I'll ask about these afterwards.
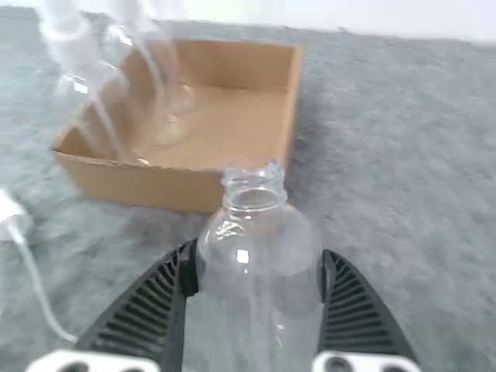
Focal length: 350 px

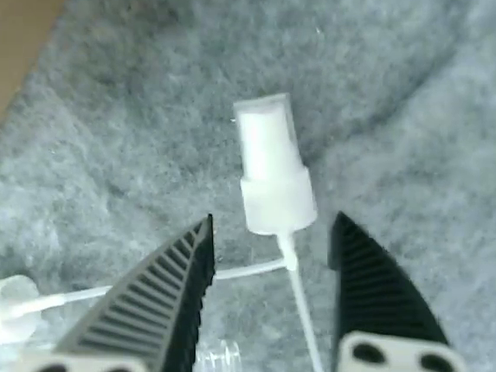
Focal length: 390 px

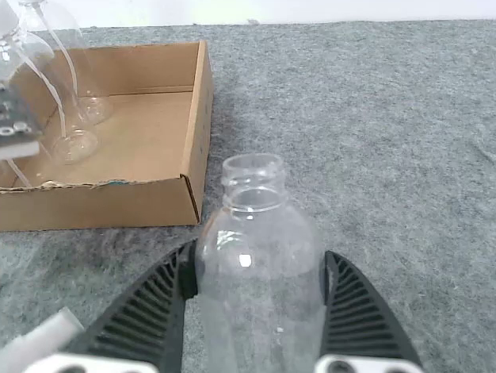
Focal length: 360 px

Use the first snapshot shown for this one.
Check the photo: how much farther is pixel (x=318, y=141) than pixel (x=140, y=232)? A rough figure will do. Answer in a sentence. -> The front-to-back separation from pixel (x=140, y=232) back to pixel (x=318, y=141) is 7 cm.
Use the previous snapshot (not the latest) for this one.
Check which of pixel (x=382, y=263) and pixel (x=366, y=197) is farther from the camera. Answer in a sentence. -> Seen from the camera, of pixel (x=382, y=263) and pixel (x=366, y=197) the further one is pixel (x=366, y=197).
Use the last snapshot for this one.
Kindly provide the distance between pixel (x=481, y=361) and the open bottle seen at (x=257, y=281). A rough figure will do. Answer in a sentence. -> Measured point to point, pixel (x=481, y=361) and the open bottle seen at (x=257, y=281) are 14 cm apart.
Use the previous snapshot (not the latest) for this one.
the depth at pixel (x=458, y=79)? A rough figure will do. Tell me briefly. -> The camera's distance to pixel (x=458, y=79) comes out to 12 cm.
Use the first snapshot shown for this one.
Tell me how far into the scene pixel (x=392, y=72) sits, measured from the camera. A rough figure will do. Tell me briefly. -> Pixel (x=392, y=72) is at a depth of 42 cm.
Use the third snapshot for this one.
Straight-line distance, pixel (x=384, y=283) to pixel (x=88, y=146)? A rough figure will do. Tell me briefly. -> Going straight from pixel (x=384, y=283) to pixel (x=88, y=146) covers 26 cm.
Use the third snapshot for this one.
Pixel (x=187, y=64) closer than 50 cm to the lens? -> Yes
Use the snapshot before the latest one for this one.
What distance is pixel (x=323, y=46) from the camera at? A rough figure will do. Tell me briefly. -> The image puts pixel (x=323, y=46) at a depth of 12 cm.
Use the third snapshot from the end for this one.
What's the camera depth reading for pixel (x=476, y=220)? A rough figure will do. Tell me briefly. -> The camera sees pixel (x=476, y=220) at a depth of 28 cm.
